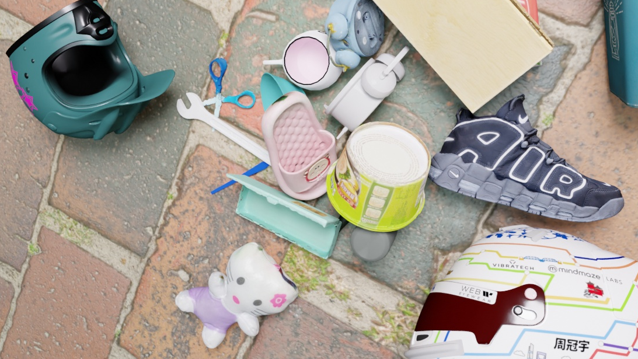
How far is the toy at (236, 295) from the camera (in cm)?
92.3
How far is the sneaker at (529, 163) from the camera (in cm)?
73.5
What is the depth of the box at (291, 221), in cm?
85.9
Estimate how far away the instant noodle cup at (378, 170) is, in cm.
76.0
